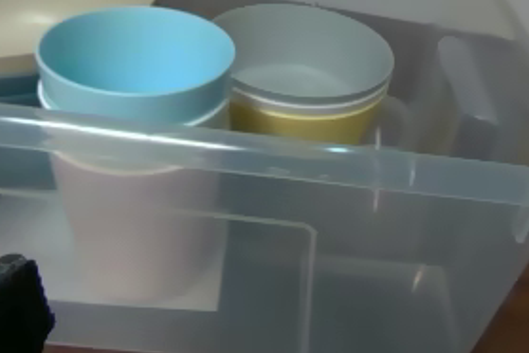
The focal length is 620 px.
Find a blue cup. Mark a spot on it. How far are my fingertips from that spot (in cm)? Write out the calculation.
Where the fingertips would meet: pixel (328, 315), depth ≈ 9.5 cm
Blue cup: pixel (135, 61), depth ≈ 26.9 cm
Forward = object depth - fingertip depth = 26.9 - 9.5 = 17.4 cm
Right of the fingertips ≈ -8.5 cm
Down from the fingertips ≈ -4.7 cm
Distance = sqrt(forward^2 + right^2 + down^2) = sqrt(17.4^2 + (-8.5)^2 + (-4.7)^2) = 19.9 cm
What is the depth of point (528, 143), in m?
0.26
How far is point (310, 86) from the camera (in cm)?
42.9
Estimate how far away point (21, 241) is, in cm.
22.3
